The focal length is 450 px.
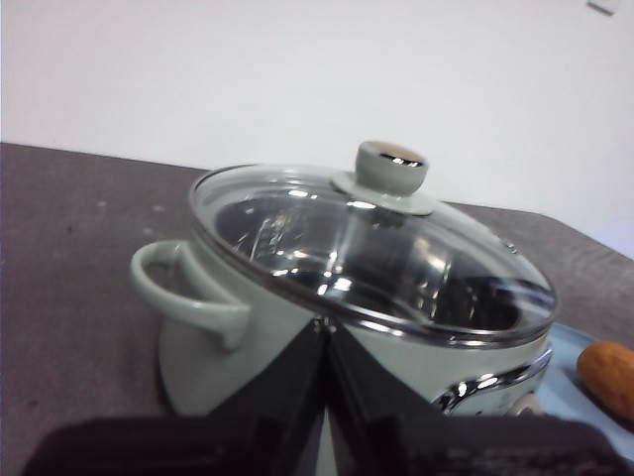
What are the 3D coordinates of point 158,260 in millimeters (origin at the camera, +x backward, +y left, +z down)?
(-245, 90, 12)

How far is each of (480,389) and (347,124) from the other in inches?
26.80

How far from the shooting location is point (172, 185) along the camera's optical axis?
0.653 m

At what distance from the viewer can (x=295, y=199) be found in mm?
354

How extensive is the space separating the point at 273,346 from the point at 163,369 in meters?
0.106

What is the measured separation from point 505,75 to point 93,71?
74.6 cm

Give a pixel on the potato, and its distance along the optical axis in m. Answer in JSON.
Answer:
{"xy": [610, 377], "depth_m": 0.414}

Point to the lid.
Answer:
(397,249)

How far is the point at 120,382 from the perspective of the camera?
0.310 metres

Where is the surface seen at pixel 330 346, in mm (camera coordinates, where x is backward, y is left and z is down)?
(-109, -1, 26)

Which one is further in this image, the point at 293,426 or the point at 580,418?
the point at 580,418

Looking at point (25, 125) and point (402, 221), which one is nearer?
point (402, 221)

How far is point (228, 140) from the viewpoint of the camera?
772 mm

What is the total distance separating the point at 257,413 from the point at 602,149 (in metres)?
1.228

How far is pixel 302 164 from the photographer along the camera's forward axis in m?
0.842

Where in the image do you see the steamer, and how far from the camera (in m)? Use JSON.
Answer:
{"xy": [265, 322], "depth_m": 0.211}

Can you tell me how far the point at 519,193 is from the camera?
106.2cm

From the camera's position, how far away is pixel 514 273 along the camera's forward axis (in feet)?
0.981

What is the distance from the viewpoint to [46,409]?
10.89 inches

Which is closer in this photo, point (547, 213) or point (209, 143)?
point (209, 143)
